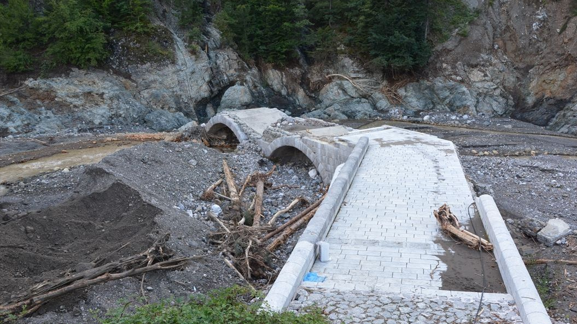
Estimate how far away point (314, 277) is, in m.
7.523
